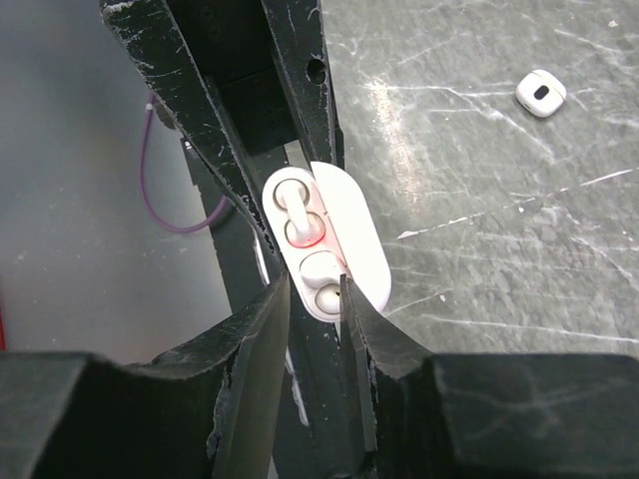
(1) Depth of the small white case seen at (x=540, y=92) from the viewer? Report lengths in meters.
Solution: 0.458 meters
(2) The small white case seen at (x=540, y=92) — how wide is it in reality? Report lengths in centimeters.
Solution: 5.3 centimeters
